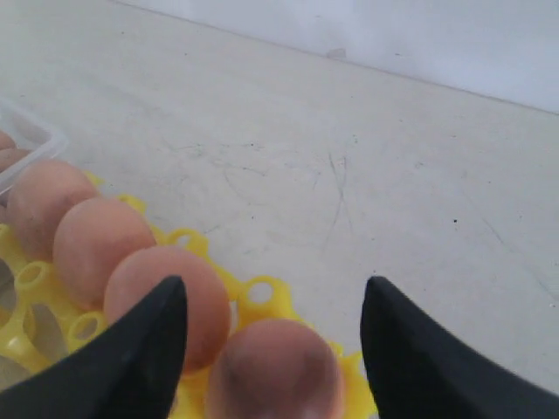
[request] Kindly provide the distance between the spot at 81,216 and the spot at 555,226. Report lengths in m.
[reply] Somewhere around 0.223 meters.
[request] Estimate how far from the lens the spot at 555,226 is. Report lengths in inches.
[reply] Its depth is about 8.5 inches.
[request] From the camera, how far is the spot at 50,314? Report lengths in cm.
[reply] Its depth is about 20.2 centimeters.
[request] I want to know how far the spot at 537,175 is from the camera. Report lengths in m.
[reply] Maybe 0.240 meters.
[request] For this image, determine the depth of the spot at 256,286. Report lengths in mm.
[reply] 173 millimeters, roughly.
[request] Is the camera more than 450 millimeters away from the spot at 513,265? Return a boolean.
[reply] false
